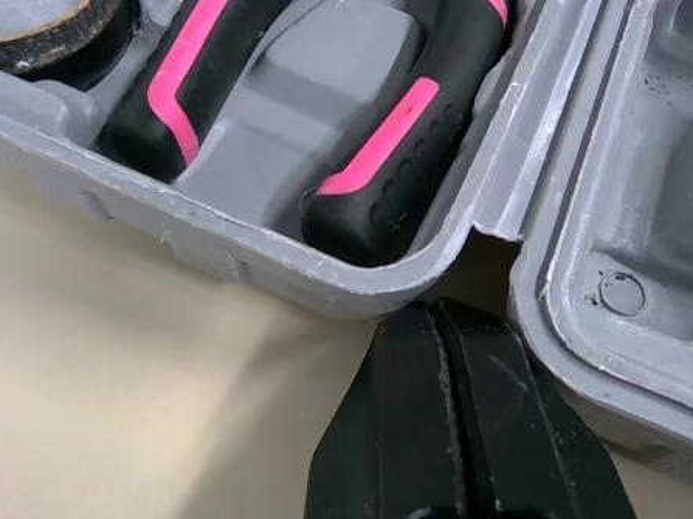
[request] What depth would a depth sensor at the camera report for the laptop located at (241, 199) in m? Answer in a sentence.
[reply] I don't see any laptop in this image.
[request] Tell me the distance between the camera and the pliers located at (422, 81). In m, please. Answer in a sentence.
[reply] Its depth is about 0.098 metres.
